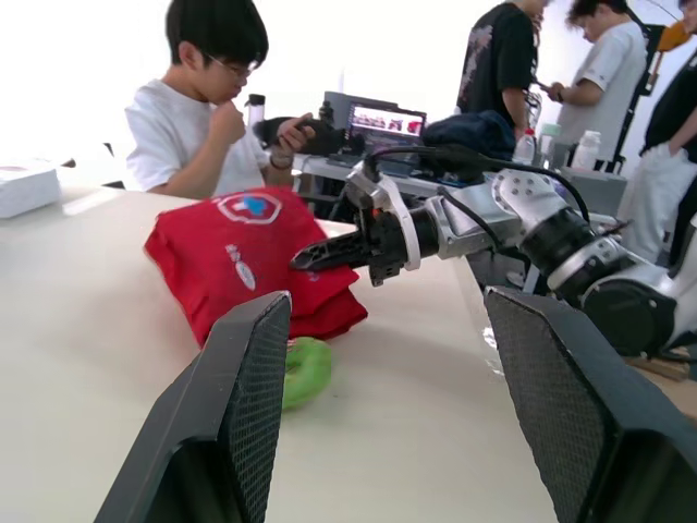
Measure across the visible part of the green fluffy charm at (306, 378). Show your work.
Actual size ≈ 5.0 cm
Endpoints: (305, 402), (310, 338)
Size in pixels = sqrt((310 - 305)^2 + (402 - 338)^2) = 64 px
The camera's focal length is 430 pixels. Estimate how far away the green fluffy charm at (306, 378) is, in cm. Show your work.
Distance = focal length * actual size / size in pixels = 430 * 5.0 / 64 = 33.6 cm
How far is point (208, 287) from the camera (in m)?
0.347
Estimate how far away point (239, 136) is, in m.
0.950
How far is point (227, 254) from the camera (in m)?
0.372
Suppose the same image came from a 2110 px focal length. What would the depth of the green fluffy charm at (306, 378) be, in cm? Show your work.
Distance = focal length * actual size / size in pixels = 2110 * 5.0 / 64 = 164.8 cm
